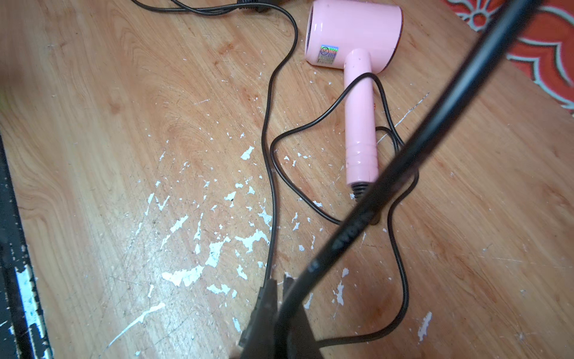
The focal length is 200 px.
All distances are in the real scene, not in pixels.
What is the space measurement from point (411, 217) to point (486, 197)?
11.2 cm

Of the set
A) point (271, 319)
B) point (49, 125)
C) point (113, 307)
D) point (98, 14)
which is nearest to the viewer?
point (271, 319)

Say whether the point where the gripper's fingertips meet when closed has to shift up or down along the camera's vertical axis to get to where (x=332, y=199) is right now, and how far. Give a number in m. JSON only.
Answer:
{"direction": "up", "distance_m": 0.023}

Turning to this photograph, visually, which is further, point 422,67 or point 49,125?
point 422,67

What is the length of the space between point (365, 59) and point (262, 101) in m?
0.14

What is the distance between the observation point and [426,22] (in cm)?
36.9

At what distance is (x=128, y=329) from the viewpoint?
181 mm

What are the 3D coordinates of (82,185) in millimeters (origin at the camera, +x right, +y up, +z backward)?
(-215, -11, -218)

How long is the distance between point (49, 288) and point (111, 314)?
2.45 inches

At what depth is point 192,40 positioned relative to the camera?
302 millimetres

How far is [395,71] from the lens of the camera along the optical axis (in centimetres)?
32.0

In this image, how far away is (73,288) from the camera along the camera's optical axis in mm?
187

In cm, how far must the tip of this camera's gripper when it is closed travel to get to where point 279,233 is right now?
12.6

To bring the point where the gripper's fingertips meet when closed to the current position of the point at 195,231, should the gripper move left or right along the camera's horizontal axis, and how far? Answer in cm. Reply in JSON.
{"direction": "left", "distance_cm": 9.1}

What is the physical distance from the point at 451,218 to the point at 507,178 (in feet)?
0.37

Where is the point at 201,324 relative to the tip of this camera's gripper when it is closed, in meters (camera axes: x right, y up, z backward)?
(-0.075, -0.079, -0.092)

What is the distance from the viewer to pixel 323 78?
30.1 cm

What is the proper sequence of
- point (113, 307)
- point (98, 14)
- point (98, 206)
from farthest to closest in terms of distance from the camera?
1. point (98, 14)
2. point (98, 206)
3. point (113, 307)

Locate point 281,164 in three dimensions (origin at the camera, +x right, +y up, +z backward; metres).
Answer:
(0.001, 0.012, -0.248)

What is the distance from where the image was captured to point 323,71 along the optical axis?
1.003 feet

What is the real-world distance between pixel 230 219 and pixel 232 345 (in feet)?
0.35

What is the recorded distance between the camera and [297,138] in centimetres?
26.2

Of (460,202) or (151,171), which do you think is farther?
(460,202)

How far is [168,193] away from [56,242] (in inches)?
4.29

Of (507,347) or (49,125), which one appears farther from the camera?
(49,125)

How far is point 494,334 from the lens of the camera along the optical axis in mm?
207

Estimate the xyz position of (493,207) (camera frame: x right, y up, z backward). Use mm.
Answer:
(271, -38, -255)
